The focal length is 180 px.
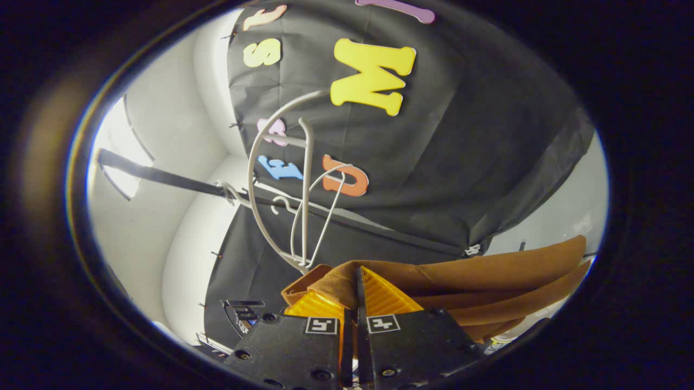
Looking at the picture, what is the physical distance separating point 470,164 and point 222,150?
2729 millimetres

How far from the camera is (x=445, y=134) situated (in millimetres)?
570

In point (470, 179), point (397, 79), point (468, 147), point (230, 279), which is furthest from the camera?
point (230, 279)

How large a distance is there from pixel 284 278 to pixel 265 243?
387 millimetres

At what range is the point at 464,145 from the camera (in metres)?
0.574

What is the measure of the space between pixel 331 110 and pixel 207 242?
187.8 cm

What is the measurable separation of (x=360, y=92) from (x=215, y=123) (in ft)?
6.514

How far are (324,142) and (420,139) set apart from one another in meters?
0.440

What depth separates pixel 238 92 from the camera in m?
0.667

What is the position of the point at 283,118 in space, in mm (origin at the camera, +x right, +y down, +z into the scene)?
(-326, -461, 742)

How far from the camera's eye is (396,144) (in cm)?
67.8

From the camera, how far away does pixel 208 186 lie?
0.223m

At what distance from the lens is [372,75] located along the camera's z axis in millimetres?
468

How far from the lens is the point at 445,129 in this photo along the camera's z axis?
55.5cm

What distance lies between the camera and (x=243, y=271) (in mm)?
1216

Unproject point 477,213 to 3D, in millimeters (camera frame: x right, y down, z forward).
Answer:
(764, 94, 816)

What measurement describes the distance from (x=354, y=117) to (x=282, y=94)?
1.251 feet

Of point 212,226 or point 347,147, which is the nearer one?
point 347,147

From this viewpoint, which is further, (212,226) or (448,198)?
(212,226)

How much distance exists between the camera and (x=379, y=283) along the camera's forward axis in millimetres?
112

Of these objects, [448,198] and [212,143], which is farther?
[212,143]

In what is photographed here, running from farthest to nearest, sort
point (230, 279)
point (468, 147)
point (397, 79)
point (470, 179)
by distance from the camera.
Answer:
1. point (230, 279)
2. point (470, 179)
3. point (468, 147)
4. point (397, 79)

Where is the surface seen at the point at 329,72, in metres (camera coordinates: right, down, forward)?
(-0.075, -0.562, 0.501)
